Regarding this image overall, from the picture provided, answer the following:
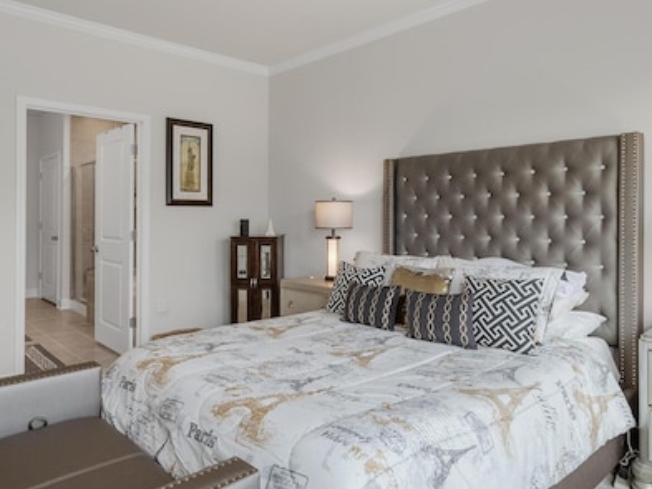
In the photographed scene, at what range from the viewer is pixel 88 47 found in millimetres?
3884

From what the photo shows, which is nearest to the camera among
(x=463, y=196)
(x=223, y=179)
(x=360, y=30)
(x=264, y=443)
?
(x=264, y=443)

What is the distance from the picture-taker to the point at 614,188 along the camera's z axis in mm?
2814

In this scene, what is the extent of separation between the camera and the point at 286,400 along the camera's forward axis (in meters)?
1.74

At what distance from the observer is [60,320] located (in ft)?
19.9

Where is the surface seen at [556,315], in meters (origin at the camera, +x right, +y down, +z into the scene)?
(1.17, 0.36, 2.69)

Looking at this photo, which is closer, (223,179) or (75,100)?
(75,100)

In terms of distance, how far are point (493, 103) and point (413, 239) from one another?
107cm

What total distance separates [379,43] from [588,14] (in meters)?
1.57

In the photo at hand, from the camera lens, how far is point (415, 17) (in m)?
3.74

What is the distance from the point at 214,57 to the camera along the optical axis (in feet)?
15.3

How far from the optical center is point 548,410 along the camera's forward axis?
6.69 feet

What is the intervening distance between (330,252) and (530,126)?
182 centimetres

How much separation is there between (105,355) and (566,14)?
449 centimetres

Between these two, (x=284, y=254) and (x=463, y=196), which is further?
(x=284, y=254)

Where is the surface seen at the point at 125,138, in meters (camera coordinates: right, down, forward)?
(-1.79, -0.95, 4.43)

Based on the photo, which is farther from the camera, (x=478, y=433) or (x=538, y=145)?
(x=538, y=145)

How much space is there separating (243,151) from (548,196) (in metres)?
2.94

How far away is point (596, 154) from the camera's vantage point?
9.42ft

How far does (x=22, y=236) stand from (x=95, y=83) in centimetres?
132

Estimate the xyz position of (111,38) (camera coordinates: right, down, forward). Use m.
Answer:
(-1.74, -1.68, 4.00)

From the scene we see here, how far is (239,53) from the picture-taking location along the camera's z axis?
4635mm

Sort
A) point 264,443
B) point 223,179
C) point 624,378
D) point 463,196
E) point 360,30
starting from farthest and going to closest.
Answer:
point 223,179 > point 360,30 > point 463,196 > point 624,378 > point 264,443
